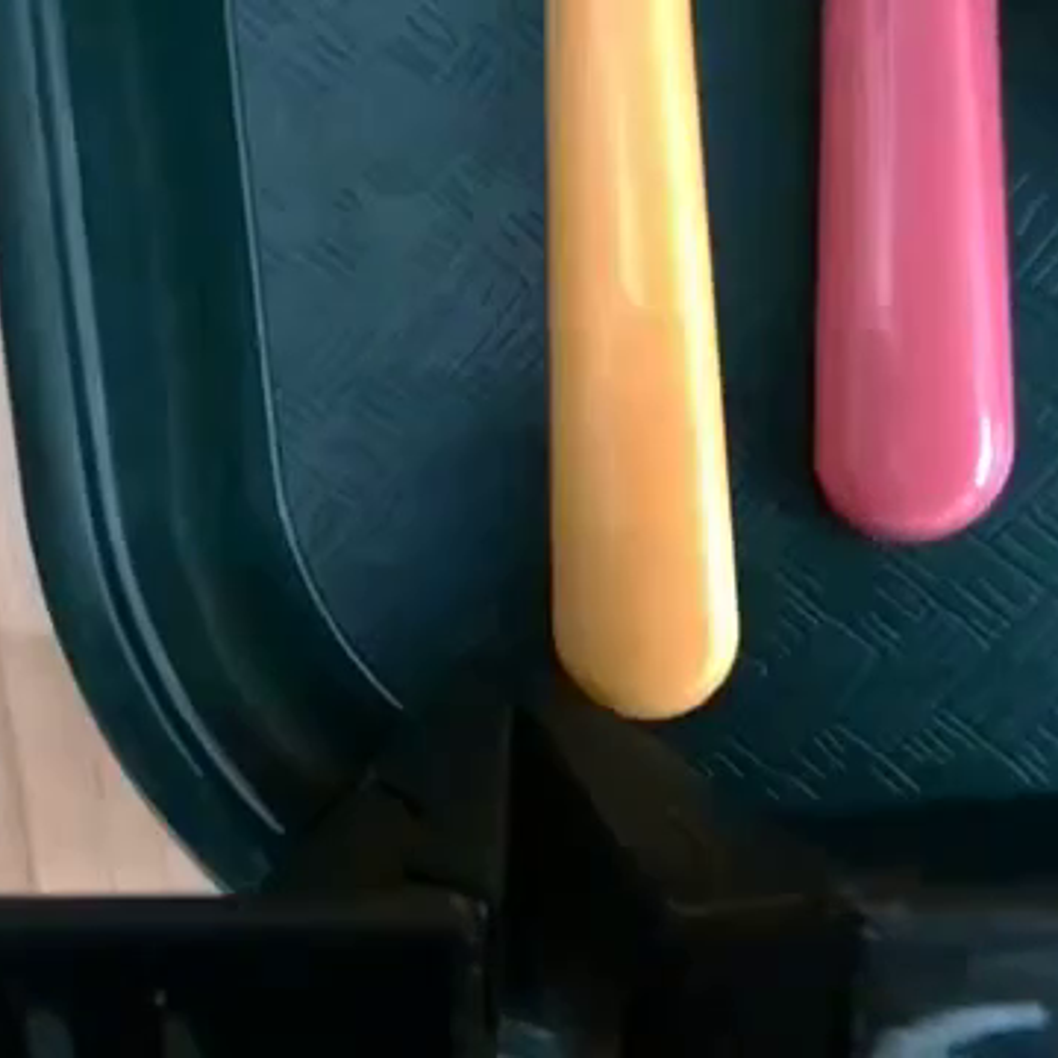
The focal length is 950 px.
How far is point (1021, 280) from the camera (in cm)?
9.8
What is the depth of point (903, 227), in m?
0.095
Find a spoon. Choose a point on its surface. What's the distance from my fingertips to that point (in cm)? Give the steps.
Where the fingertips would meet: pixel (508, 695), depth ≈ 10.9 cm
Spoon: pixel (642, 351), depth ≈ 9.7 cm
Ahead = object depth − fingertip depth = 9.7 − 10.9 = -1.2 cm
Right of the fingertips ≈ 1.3 cm
Down from the fingertips ≈ -3.7 cm
Total distance = √(ahead² + right² + down²) = √((-1.2)² + 1.3² + (-3.7)²) = 4.1 cm
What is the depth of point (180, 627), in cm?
9.8
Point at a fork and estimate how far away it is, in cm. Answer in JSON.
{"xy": [909, 265], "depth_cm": 9.5}
